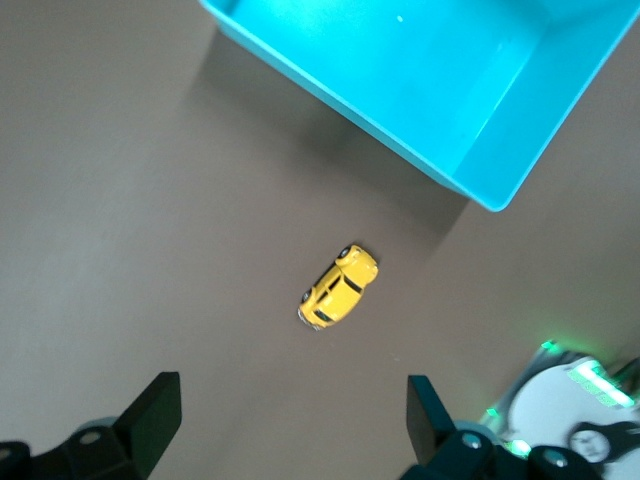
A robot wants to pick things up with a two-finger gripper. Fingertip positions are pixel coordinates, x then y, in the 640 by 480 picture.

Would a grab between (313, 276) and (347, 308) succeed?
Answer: Yes

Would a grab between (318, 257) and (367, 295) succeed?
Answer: Yes

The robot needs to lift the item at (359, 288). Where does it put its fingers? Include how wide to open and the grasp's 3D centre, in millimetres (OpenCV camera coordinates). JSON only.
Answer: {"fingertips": [[320, 256], [362, 299]], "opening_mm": 80, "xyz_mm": [24, 44, 461]}

